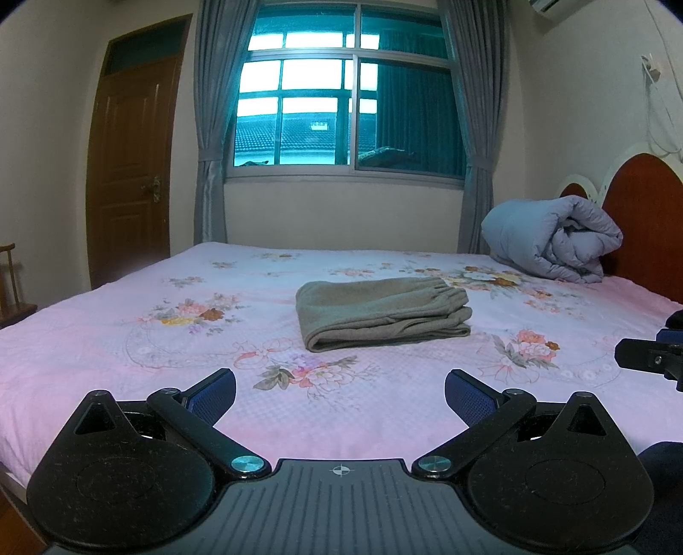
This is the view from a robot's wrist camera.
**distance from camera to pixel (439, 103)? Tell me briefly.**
1.80 metres from the camera.

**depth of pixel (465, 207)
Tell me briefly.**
Depth: 1.87 metres.

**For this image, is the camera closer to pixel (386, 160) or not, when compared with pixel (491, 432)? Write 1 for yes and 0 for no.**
0

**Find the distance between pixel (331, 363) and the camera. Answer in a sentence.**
That's 0.40 metres.

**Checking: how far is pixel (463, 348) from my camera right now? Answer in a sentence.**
It's roughly 0.46 metres from the lens.

